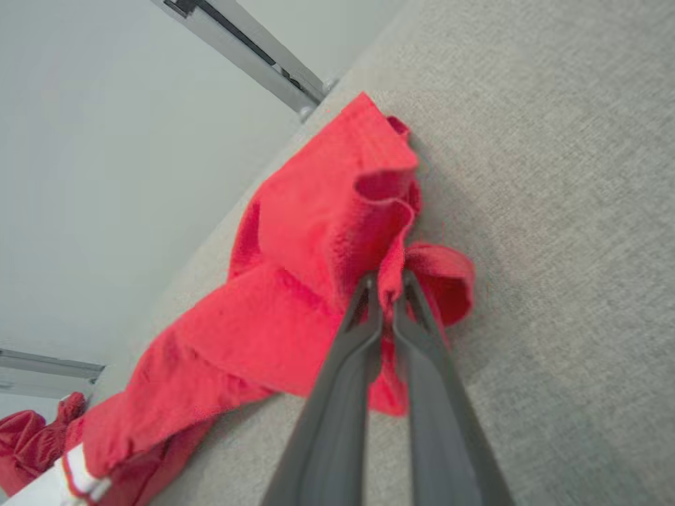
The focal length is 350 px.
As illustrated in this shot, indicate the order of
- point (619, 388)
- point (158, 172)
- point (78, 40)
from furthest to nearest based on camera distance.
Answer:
point (158, 172) > point (78, 40) > point (619, 388)

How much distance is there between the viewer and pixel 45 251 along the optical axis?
0.81 m

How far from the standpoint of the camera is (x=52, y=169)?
2.270 feet

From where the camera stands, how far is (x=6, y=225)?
2.458ft

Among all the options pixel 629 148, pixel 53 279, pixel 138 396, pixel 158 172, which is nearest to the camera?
pixel 629 148

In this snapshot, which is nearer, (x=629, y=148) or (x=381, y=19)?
(x=629, y=148)

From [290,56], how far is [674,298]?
66.9cm

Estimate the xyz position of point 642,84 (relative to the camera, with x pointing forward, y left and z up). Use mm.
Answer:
(132, -130, 72)

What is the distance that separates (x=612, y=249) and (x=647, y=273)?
0.01 meters

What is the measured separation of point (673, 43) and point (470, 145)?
0.316 ft

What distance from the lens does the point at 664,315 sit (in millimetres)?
101

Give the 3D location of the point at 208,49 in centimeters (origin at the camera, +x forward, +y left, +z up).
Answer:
(60.1, 21.6, 34.3)

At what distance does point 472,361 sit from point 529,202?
0.250 feet

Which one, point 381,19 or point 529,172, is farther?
point 381,19

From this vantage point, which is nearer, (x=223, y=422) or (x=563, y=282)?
(x=563, y=282)

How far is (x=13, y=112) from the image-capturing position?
618mm

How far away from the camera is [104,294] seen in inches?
36.14

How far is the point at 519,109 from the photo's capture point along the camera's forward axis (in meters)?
0.17

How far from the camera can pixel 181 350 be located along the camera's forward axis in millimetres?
218

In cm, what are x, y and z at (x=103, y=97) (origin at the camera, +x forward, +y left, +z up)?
(62.5, 40.0, 26.7)

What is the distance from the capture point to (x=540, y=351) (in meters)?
0.12

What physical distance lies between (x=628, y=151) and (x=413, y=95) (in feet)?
0.53

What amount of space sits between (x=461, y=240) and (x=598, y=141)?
0.07 meters
